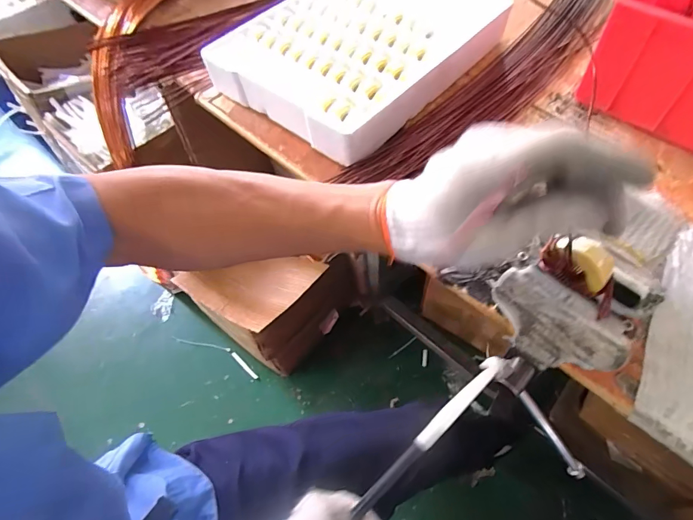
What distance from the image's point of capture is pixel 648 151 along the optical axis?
1.781 feet

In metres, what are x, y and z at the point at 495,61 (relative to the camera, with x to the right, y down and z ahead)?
(0.253, -0.333, 0.671)

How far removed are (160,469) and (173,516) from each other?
0.235 feet

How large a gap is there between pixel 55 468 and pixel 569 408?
105.9cm

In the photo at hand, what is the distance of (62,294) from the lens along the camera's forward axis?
28.1 centimetres

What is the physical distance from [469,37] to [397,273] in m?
0.699

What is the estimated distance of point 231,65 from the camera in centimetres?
59.1

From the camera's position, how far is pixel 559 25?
68.7 cm

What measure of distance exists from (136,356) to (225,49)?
98.1 cm

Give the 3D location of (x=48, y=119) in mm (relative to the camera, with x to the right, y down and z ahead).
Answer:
(-764, -361, 1124)

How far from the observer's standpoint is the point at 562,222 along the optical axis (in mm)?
219

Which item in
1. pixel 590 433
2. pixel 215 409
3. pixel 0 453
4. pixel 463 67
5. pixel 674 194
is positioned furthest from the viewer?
pixel 215 409

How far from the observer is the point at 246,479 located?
1.690ft

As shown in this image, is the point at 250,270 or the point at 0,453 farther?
the point at 250,270

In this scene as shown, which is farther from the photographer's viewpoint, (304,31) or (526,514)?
(526,514)

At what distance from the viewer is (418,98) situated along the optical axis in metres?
0.580

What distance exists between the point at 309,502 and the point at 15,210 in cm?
25.0

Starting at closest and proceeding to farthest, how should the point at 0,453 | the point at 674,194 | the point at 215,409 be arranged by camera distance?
the point at 0,453 → the point at 674,194 → the point at 215,409

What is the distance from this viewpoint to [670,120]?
526 millimetres

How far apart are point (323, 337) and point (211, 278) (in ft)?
1.303

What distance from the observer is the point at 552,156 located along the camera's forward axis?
208 millimetres

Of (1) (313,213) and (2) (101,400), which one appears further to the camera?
(2) (101,400)

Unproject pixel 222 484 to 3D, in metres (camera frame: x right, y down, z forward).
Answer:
(-0.155, 0.284, 0.514)
